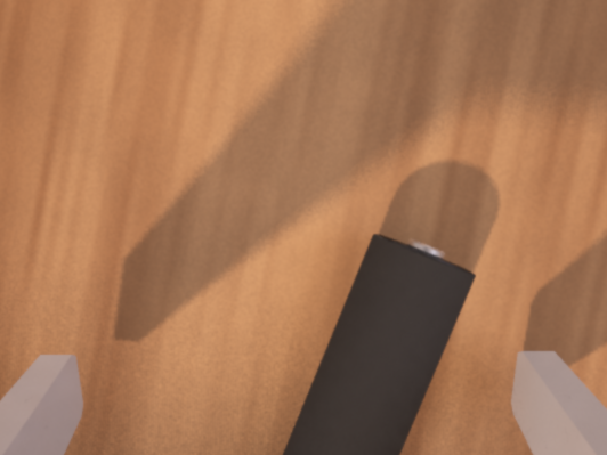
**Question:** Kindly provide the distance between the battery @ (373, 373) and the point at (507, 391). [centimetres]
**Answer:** 3.2

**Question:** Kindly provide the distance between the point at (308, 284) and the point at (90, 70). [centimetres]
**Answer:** 5.9

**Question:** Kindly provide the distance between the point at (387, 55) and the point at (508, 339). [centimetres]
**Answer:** 5.6

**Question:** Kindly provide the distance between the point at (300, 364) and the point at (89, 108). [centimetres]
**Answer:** 6.3

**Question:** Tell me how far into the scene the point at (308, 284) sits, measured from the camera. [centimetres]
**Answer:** 11.5

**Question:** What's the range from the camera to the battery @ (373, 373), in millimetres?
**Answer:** 97

